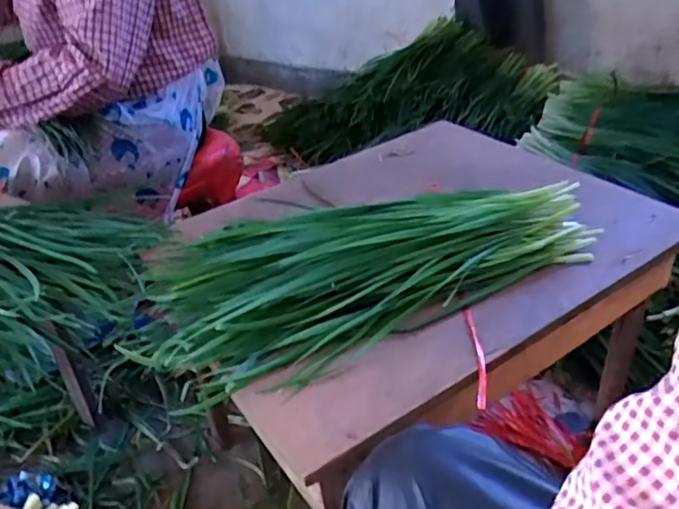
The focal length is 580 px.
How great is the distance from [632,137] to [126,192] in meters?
1.111

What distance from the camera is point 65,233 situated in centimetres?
77.4

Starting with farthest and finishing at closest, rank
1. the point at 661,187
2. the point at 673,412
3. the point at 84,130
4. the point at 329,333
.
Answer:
the point at 661,187 → the point at 84,130 → the point at 329,333 → the point at 673,412

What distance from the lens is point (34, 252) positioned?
2.366 ft

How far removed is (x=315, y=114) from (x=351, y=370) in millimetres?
1421

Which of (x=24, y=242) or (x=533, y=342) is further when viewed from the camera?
(x=24, y=242)

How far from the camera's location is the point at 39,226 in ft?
2.576

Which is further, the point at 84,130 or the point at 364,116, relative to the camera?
the point at 364,116

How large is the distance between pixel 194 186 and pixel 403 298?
0.755 metres

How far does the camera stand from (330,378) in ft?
1.832

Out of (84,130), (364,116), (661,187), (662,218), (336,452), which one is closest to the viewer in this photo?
(336,452)

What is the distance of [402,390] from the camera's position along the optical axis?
55.1cm

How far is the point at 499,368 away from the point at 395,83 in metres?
1.268

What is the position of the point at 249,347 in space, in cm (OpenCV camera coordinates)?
(-9.0, 9.3, 58.2)

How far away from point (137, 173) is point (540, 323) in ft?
2.614

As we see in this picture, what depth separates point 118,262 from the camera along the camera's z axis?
2.417 feet

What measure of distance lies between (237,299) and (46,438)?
63.0 cm

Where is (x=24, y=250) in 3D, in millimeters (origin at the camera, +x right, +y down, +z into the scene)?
(-395, -6, 724)

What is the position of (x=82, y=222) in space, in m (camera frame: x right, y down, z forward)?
(-0.360, -0.045, 0.809)

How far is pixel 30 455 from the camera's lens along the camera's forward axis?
0.998 m

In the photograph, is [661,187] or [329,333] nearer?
[329,333]

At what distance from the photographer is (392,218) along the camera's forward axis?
68.6cm

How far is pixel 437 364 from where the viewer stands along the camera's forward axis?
22.34 inches
